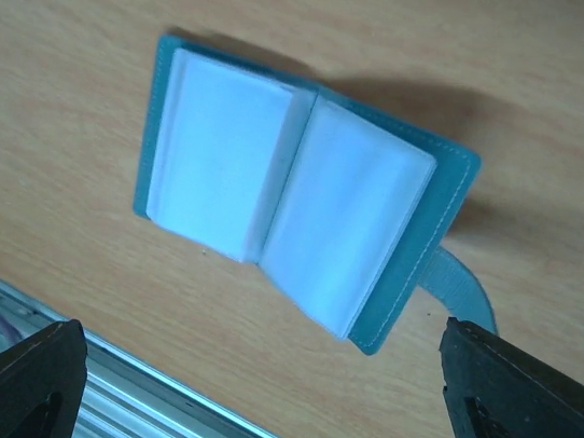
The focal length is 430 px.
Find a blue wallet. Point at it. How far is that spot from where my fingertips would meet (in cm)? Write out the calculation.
Where the fingertips would meet: at (262, 343), depth ≈ 9.5 cm
Blue wallet: at (266, 166), depth ≈ 20.0 cm
Ahead = object depth - fingertip depth = 20.0 - 9.5 = 10.5 cm
Right of the fingertips ≈ 0.3 cm
Down from the fingertips ≈ -4.6 cm
Distance = sqrt(ahead^2 + right^2 + down^2) = sqrt(10.5^2 + 0.3^2 + (-4.6)^2) = 11.5 cm
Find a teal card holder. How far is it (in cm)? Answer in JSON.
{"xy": [419, 261], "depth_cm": 17.4}
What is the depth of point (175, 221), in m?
0.23
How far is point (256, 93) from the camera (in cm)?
18.9
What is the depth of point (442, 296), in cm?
17.7
